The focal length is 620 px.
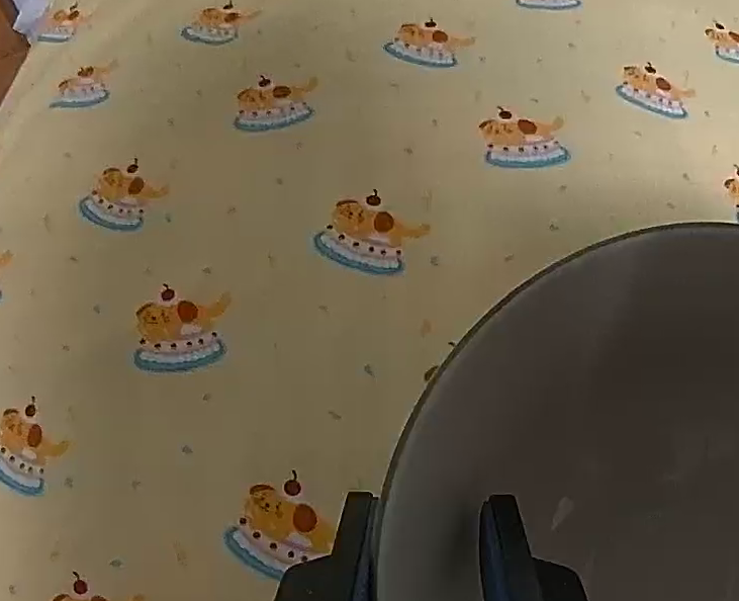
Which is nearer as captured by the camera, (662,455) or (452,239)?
(662,455)

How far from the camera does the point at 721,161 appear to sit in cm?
25.4

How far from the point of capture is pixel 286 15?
1.019ft

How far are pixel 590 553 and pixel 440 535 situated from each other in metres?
0.05

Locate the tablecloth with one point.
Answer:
[321, 69]

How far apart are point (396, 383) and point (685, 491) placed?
11.3 cm

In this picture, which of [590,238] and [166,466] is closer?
[166,466]

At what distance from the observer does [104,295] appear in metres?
0.24

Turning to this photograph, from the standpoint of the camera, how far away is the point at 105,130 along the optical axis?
0.28 metres

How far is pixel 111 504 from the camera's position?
0.20 metres

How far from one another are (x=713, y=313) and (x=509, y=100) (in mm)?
187

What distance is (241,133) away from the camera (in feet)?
0.90

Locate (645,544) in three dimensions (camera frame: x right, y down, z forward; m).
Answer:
(0.064, 0.057, 0.127)

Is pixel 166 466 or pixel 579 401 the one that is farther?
pixel 166 466

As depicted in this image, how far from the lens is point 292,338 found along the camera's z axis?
0.751 ft

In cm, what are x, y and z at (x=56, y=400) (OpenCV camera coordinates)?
(-12.6, 3.7, 22.4)

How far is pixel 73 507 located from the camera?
8.07 inches

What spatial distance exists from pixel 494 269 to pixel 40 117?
0.25 m
